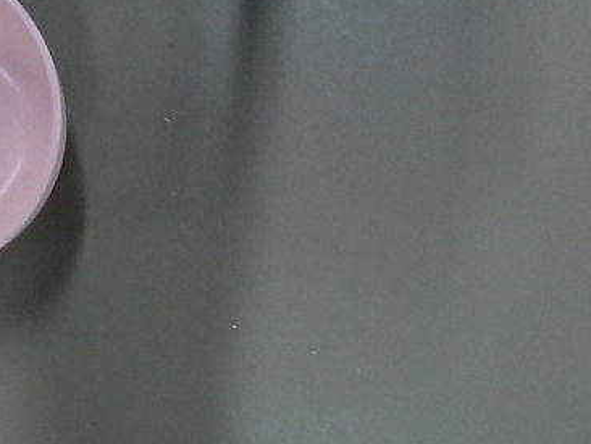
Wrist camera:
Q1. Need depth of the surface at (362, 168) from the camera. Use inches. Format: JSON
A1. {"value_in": 13.8}

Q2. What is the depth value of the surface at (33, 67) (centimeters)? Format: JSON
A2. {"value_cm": 32.8}

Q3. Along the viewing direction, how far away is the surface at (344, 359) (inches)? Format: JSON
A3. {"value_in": 13.7}

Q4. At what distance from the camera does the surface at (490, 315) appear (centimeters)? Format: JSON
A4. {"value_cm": 34.8}

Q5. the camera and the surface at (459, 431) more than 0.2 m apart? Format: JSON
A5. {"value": true}

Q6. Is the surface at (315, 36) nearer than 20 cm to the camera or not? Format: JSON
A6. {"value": false}

